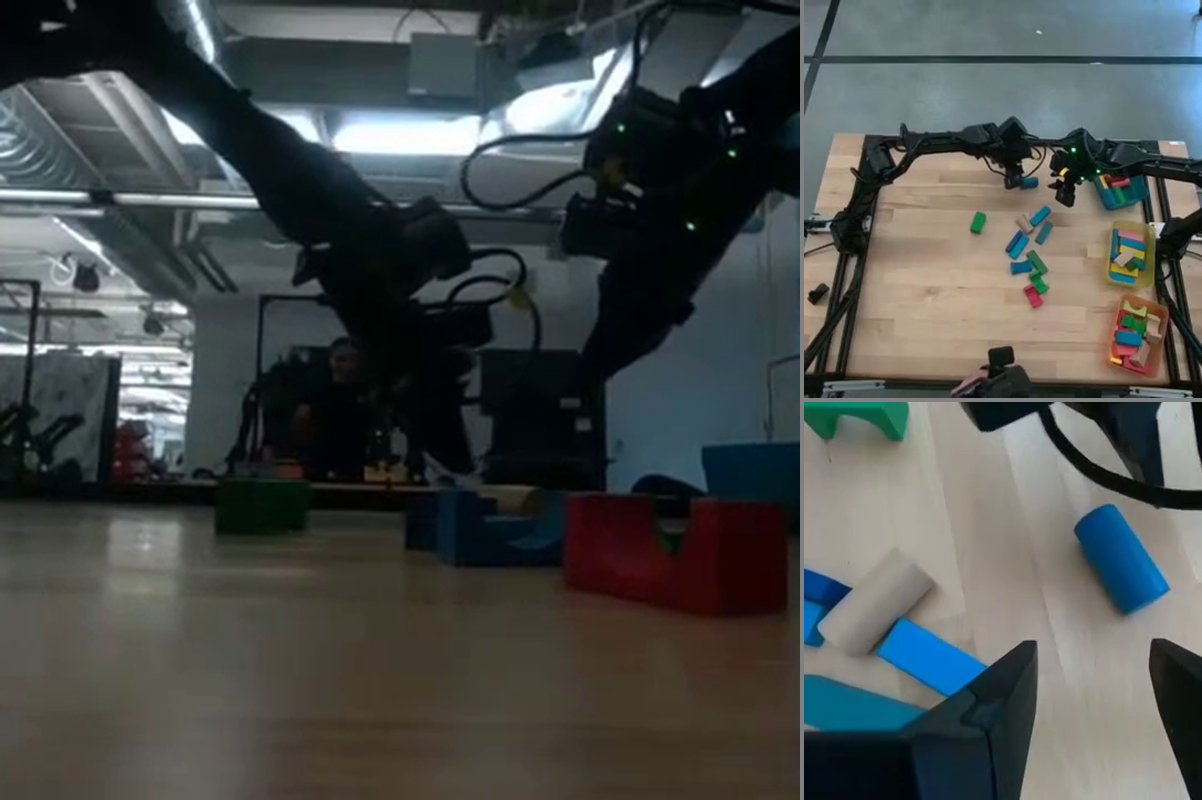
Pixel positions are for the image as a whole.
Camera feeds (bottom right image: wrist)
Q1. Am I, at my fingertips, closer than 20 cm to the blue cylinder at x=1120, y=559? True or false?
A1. True

